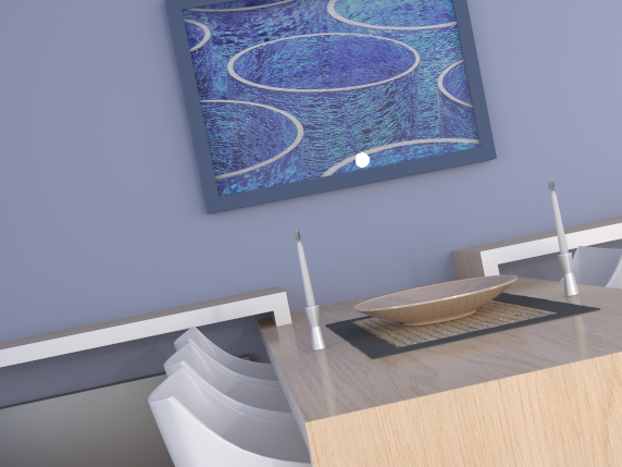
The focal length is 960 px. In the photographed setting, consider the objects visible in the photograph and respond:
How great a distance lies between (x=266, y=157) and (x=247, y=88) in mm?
294

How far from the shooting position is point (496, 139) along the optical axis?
4.18 m

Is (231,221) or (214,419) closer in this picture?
(214,419)

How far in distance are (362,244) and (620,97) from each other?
4.36ft

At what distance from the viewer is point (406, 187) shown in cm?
414

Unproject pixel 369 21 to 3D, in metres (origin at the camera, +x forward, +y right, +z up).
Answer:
(4.06, 0.25, 0.89)

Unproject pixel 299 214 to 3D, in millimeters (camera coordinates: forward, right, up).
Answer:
(4097, -47, 78)

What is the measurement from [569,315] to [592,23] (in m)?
2.24

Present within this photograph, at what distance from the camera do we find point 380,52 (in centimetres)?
407

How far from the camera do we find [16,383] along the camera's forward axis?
3983mm

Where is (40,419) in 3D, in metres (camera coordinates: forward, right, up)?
(3.91, -1.08, -0.75)

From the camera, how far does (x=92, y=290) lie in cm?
402

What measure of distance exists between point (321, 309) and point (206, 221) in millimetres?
612

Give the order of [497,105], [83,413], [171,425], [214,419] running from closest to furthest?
[171,425], [214,419], [83,413], [497,105]

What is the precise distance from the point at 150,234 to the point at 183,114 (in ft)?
1.69

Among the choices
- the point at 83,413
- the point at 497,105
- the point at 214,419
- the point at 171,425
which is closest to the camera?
the point at 171,425

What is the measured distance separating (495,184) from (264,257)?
105 centimetres

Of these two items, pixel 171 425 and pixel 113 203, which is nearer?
pixel 171 425

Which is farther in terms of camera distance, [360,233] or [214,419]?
[360,233]

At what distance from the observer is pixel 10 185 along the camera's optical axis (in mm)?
3989

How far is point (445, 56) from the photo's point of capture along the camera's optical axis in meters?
4.09

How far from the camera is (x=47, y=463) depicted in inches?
154

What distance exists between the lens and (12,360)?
3534 millimetres
